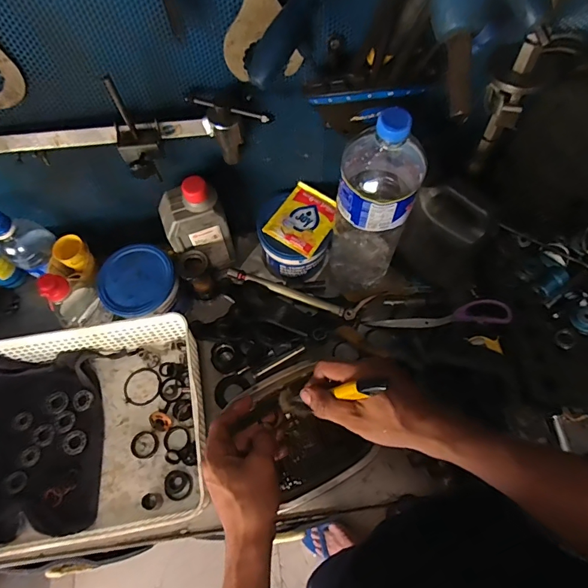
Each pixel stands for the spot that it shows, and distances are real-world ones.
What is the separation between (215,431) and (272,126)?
0.36 metres

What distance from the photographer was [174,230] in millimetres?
533

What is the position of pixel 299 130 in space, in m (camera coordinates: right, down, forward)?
(0.007, -0.201, 0.518)

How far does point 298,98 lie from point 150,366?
40.5 cm

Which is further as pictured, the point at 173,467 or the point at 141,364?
the point at 141,364

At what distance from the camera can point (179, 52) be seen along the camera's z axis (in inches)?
16.01

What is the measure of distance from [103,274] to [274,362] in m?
0.26

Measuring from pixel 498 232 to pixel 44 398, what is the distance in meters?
0.68

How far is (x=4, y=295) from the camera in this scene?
64.1 centimetres

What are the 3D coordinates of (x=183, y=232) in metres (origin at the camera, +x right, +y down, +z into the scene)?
(-0.141, -0.079, 0.538)

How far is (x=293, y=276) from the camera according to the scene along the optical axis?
0.62 metres

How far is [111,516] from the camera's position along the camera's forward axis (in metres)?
0.52

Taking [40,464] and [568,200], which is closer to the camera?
[40,464]

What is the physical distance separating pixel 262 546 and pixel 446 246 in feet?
1.30

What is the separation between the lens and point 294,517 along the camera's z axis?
51.7cm

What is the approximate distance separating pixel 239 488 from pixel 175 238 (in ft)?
1.03

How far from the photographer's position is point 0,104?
0.42 m

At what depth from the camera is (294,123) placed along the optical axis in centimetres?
50.7

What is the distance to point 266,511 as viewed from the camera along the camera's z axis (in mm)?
401

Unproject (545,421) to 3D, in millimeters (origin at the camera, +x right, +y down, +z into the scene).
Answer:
(330, 167, 553)
